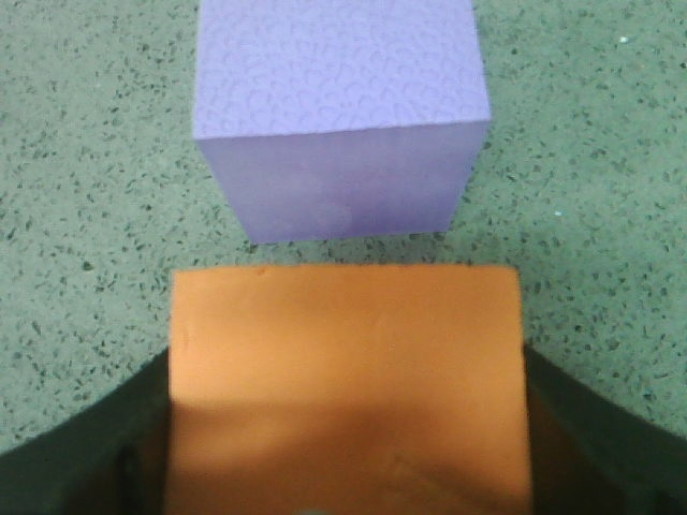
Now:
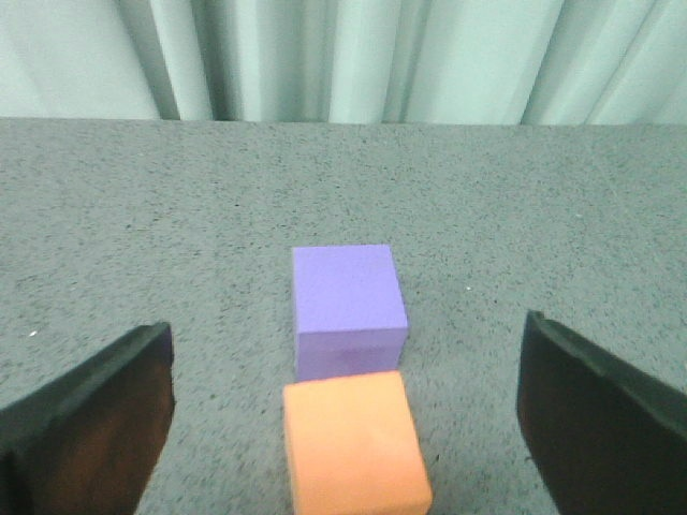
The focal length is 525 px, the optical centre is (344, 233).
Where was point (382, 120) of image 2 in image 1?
out of view
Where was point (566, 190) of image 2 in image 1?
out of view
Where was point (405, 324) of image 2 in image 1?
[482, 115]
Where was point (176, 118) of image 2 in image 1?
out of view
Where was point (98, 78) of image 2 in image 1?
out of view
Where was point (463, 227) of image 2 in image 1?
out of view
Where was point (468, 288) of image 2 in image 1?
[624, 38]
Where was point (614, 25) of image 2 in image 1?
out of view
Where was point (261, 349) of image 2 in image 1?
[188, 170]
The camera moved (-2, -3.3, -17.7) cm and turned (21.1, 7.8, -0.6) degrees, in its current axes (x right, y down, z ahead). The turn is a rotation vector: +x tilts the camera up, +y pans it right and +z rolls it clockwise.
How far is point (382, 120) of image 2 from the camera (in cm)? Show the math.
Same point in image 1: out of view, so can't triangulate
Depth ≈ 52.9 cm
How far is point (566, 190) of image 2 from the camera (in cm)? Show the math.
Same point in image 1: out of view, so can't triangulate
Depth ≈ 46.3 cm
